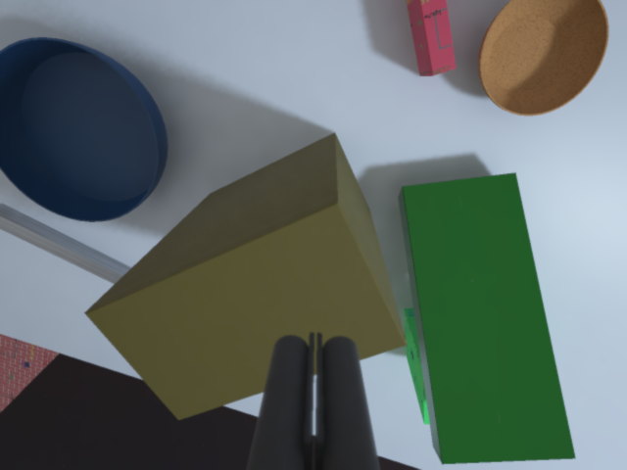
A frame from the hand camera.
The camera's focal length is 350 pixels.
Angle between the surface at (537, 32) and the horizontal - 0 degrees
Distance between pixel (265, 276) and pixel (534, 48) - 27.1cm
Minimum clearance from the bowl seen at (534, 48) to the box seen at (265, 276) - 11.1cm
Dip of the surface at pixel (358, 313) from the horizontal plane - 0 degrees
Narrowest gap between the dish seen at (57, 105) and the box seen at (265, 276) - 3.7cm
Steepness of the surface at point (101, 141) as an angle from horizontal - 0 degrees
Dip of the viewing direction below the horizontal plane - 66 degrees
